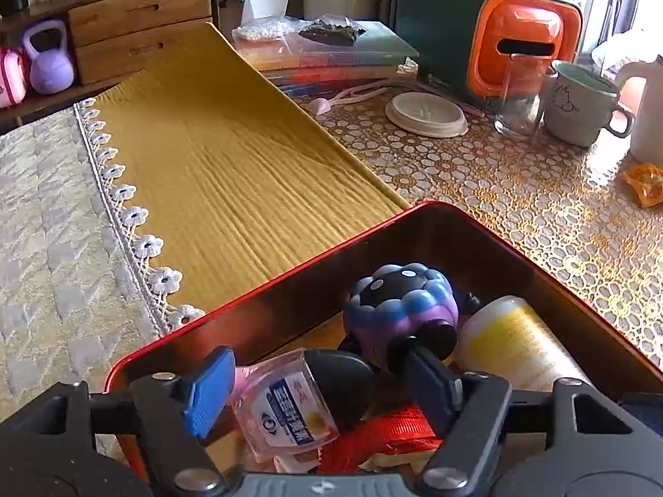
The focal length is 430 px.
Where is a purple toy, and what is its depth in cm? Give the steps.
Position in the image: (390, 304)
Edge pixels: (344, 324), (456, 303)
Apparent size = sqrt((456 - 344)**2 + (324 - 303)**2) = 114 px
Real size ~ 4.8 cm
Distance = focal length * real size / apparent size = 430 * 4.8 / 114 = 18.1 cm
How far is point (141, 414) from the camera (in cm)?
7.8
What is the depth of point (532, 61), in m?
0.369
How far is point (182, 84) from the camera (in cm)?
40.7
